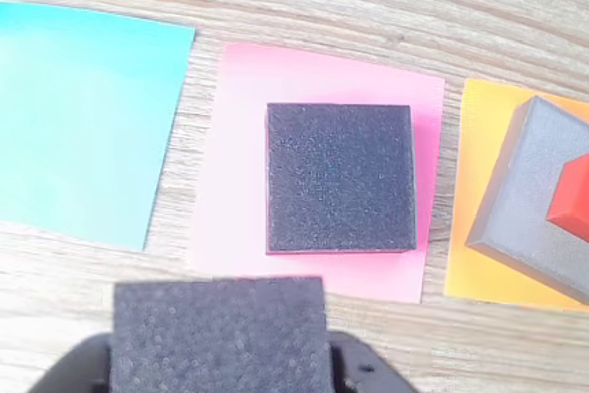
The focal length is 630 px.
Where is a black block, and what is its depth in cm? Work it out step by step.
Position in the image: (340, 160)
Opposite edges: (267, 178), (414, 178)
Span in the image = 414 - 267 = 147 px
True span: about 6.9 cm
Depth = focal length * true span / span in the image = 630 * 6.9 / 147 = 29.6 cm
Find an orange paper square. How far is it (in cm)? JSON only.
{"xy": [492, 275], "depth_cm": 29.4}
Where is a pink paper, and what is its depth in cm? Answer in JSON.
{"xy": [260, 77], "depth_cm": 31.9}
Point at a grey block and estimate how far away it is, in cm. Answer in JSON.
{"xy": [512, 232], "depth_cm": 27.6}
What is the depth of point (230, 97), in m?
0.318
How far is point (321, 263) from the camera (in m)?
0.295
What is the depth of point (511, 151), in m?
0.291
